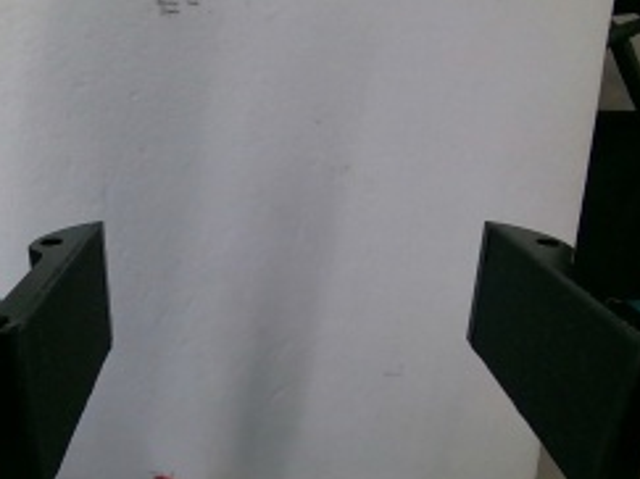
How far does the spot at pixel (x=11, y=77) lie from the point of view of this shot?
about 20.7 centimetres
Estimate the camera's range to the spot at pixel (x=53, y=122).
about 21.0 centimetres
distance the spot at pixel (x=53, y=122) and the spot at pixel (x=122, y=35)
about 4.2 centimetres
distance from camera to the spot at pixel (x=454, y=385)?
about 23.0 centimetres
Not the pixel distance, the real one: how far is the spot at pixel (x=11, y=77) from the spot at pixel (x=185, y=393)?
about 14.1 centimetres
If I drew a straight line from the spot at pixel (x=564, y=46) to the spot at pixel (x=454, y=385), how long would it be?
about 13.3 centimetres
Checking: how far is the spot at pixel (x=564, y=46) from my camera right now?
about 22.3 centimetres
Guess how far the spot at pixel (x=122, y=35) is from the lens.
about 21.0 centimetres
